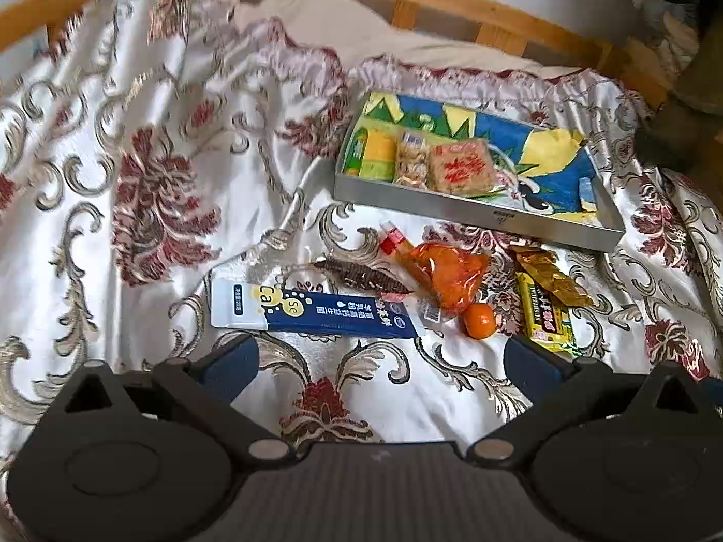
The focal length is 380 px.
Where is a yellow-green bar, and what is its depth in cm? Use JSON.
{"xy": [545, 315], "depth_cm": 34.8}
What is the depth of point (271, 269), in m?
0.30
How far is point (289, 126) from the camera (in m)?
0.49
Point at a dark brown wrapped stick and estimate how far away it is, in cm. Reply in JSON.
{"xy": [363, 276], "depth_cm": 33.9}
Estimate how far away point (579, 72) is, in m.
0.69
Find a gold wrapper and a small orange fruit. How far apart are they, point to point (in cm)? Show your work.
Gold wrapper: pixel (547, 271), depth ≈ 38.5 cm
Small orange fruit: pixel (479, 320), depth ≈ 32.9 cm
Offset in the image plane ≈ 9.9 cm
Depth offset = 38.5 - 32.9 = 5.6 cm
Distance = √(offset in the image plane² + depth offset²) = √(9.9² + 5.6²) = 11.4 cm
